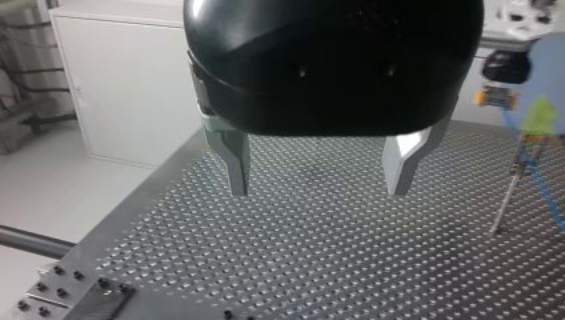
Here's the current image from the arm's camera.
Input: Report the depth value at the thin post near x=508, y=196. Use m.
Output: It's about 0.603 m away.
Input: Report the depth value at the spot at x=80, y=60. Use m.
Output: It's about 1.739 m away.
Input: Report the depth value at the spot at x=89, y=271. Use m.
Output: It's about 0.540 m away.
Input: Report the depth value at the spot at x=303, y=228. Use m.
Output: It's about 0.628 m away.
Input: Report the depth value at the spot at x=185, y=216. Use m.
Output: It's about 0.641 m away.
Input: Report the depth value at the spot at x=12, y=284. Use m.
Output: It's about 1.422 m away.
